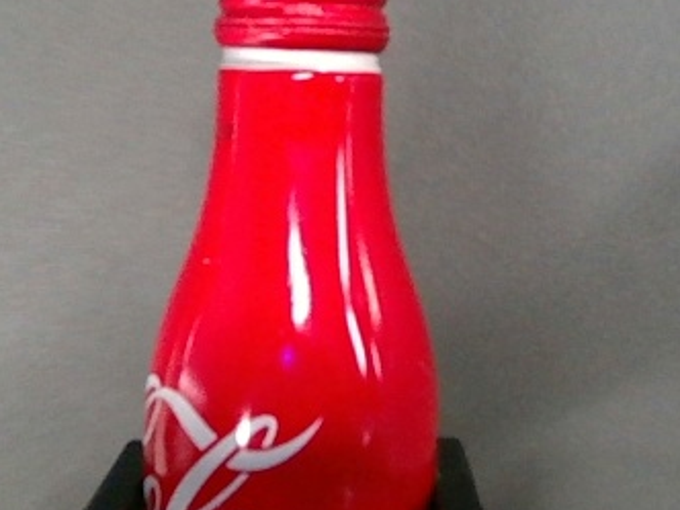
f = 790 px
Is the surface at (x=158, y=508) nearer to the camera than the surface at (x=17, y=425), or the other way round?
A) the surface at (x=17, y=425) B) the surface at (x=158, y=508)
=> B)
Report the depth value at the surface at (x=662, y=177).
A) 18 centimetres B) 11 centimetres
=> A)
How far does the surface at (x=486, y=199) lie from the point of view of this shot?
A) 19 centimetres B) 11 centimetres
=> A)
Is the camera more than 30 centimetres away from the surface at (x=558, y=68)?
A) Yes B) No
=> B)
